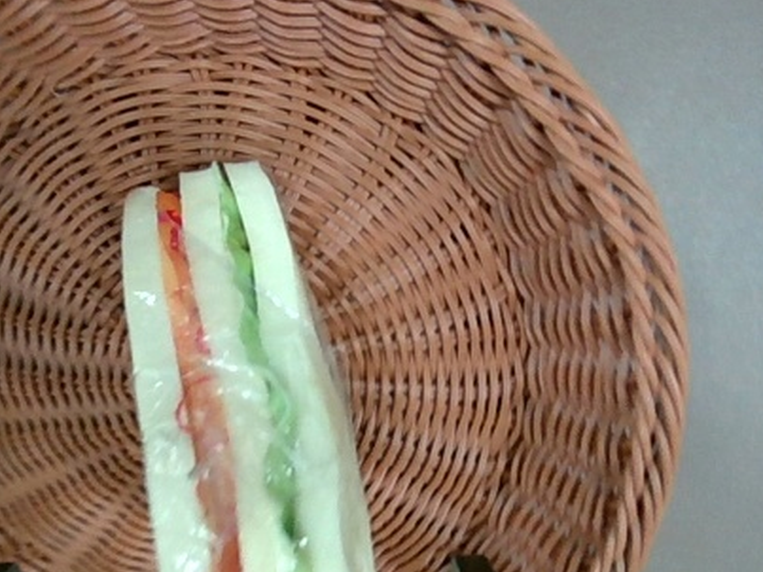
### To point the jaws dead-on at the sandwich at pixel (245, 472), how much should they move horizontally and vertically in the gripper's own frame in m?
That's 0.009 m to the left and 0.017 m up.

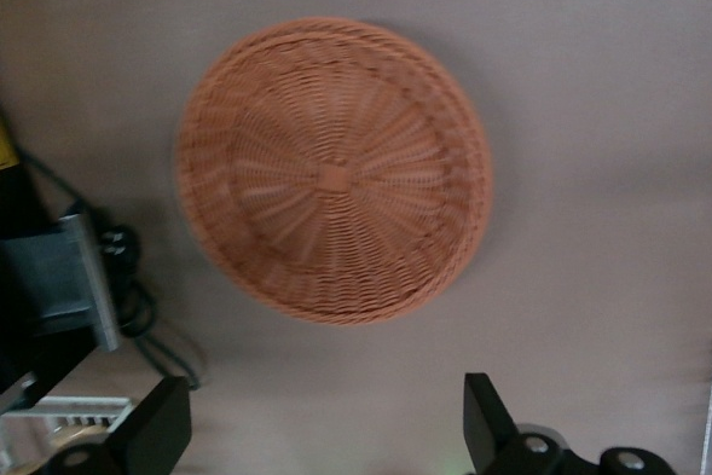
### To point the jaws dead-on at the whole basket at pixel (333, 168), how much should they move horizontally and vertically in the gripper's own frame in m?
That's 0.043 m to the left and 0.054 m up.

